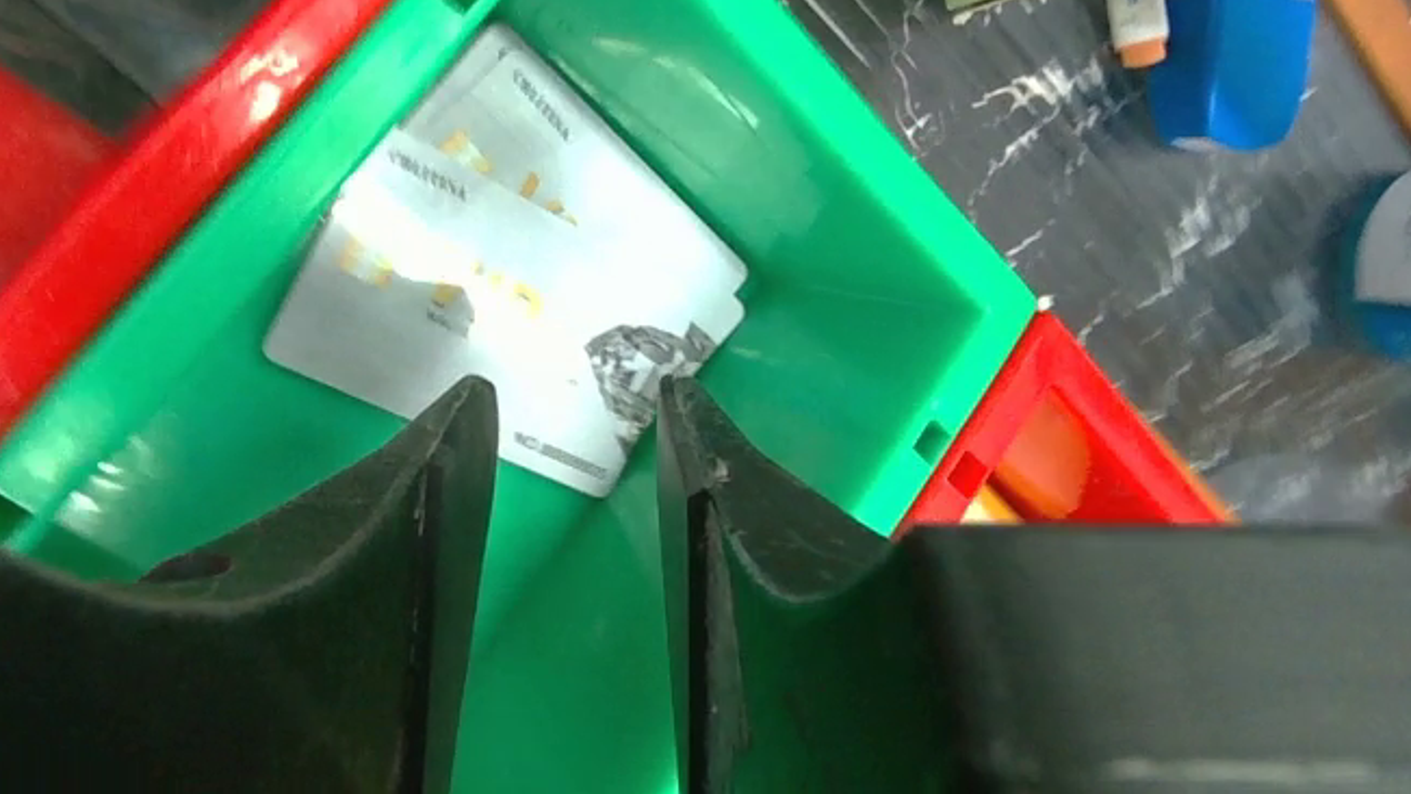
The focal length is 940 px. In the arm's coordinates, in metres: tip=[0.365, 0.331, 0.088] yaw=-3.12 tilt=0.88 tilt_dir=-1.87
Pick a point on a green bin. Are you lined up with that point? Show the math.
Green bin: pixel (174, 437)
Where the gripper would land if lowered vertically: (481, 353)
Gap right in the image ≈ -0.062 m
Gap up in the image ≈ -0.015 m
Image right, in the arm's axes = (cos(yaw), sin(yaw)) = (cos(-3.12), sin(-3.12)) = (-1.000, -0.022)
Image up, in the arm's axes = (-sin(yaw), cos(yaw)) = (0.022, -1.000)
Move = gap right × image right + gap up × image up = -0.062 × (-1.000, -0.022) + (-0.015) × (0.022, -1.000) = (0.062, 0.016) m
Target = tip + move = (0.365, 0.331) + (0.062, 0.016) = (0.427, 0.347) m
Length of the move = √(0.062² + 0.016²) = 0.064 m
Lined up (within 0.02 m)? 0.064 ≥ 0.02, so no
